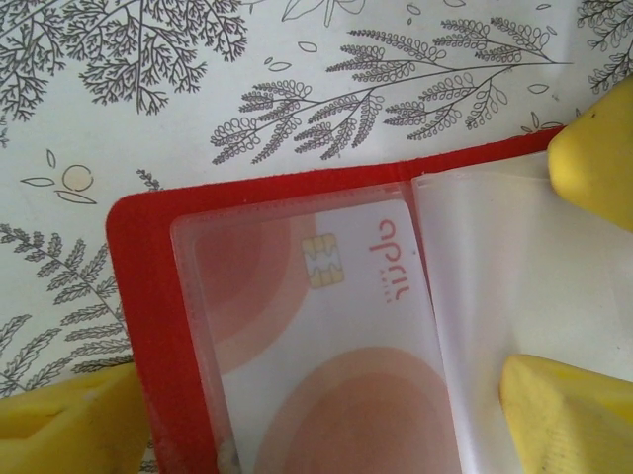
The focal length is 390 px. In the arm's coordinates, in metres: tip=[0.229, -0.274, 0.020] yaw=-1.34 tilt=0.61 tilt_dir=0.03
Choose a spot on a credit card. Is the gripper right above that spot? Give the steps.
Credit card: pixel (326, 327)
Where the gripper would land: (327, 378)
Gap right in the image ≈ 0.000 m
Gap up in the image ≈ 0.012 m
Image right, in the arm's axes = (cos(yaw), sin(yaw)) = (cos(-1.34), sin(-1.34)) = (0.229, -0.973)
Image up, in the arm's axes = (-sin(yaw), cos(yaw)) = (0.973, 0.229)
Move = gap right × image right + gap up × image up = 0.000 × (0.229, -0.973) + 0.012 × (0.973, 0.229) = (0.012, 0.003) m
Goal = tip + move = (0.229, -0.274) + (0.012, 0.003) = (0.241, -0.271) m
Length of the move = √(0.012² + 0.003²) = 0.012 m
Lined up (within 0.02 m)? 0.012 < 0.02, so yes
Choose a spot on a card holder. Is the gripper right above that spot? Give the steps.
Card holder: pixel (149, 297)
Where the gripper would land: (327, 378)
Gap right in the image ≈ -0.040 m
Gap up in the image ≈ 0.020 m
Image right, in the arm's axes = (cos(yaw), sin(yaw)) = (cos(-1.34), sin(-1.34)) = (0.229, -0.973)
Image up, in the arm's axes = (-sin(yaw), cos(yaw)) = (0.973, 0.229)
Move = gap right × image right + gap up × image up = -0.040 × (0.229, -0.973) + 0.020 × (0.973, 0.229) = (0.010, 0.044) m
Goal = tip + move = (0.229, -0.274) + (0.010, 0.044) = (0.239, -0.230) m
Length of the move = √(0.010² + 0.044²) = 0.045 m
Lined up (within 0.02 m)? 0.045 ≥ 0.02, so no
